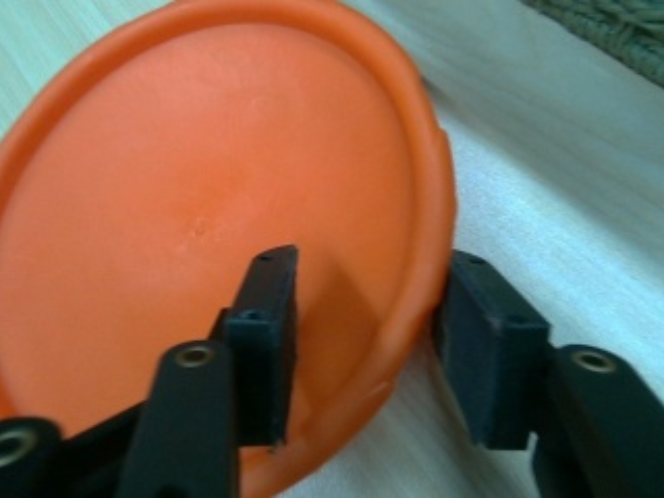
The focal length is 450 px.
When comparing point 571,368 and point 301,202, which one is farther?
point 301,202

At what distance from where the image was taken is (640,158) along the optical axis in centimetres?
12.0

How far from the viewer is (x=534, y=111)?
5.12 inches

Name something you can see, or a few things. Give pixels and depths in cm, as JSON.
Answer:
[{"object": "plate", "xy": [194, 227], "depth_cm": 12.0}]

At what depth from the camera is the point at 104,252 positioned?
0.122 meters

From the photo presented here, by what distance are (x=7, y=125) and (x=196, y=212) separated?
115 millimetres

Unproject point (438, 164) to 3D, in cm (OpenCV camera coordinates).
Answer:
(2.1, -1.7, 8.9)

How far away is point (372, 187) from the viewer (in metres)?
0.101

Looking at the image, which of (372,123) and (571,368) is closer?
(571,368)

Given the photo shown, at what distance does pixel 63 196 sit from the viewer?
0.131 metres

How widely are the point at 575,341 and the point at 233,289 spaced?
0.084 m

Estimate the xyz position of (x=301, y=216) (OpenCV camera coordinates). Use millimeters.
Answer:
(-7, -8, 109)

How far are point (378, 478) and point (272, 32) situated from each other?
0.118 meters

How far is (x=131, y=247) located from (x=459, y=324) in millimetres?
88

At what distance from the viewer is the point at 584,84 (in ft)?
0.425

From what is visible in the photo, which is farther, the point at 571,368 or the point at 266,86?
the point at 266,86

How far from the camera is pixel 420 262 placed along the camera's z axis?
8.6cm

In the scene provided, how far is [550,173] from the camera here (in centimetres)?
12.4
